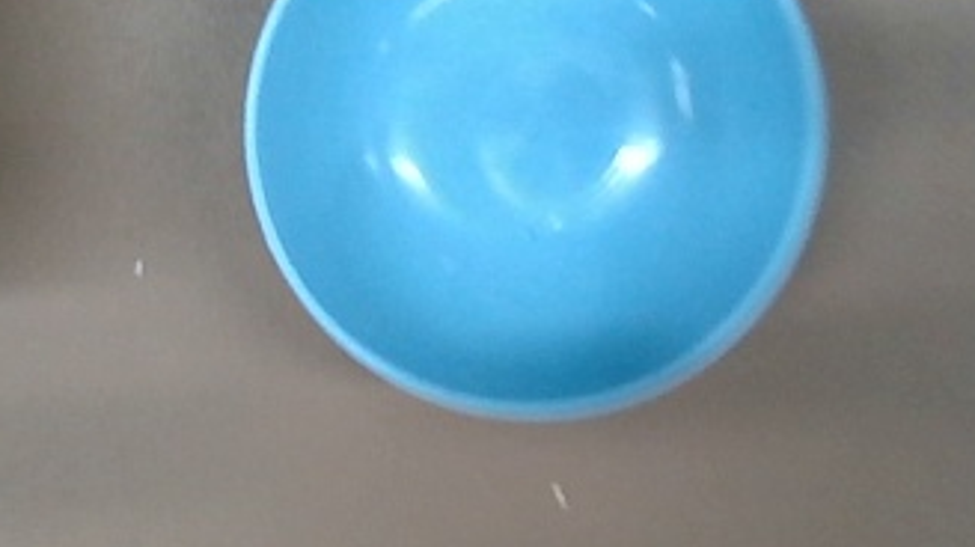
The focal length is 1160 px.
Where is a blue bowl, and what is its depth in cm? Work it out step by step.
Location: (536, 135)
Opposite edges: (248, 129), (824, 129)
Span in the image = 824 − 248 = 576 px
Real span ≈ 13.6 cm
Depth = focal length × real span ÷ span in the image = 1160 × 13.6 ÷ 576 = 27.4 cm
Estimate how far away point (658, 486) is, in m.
0.33
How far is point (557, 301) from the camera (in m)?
0.30
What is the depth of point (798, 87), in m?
0.27
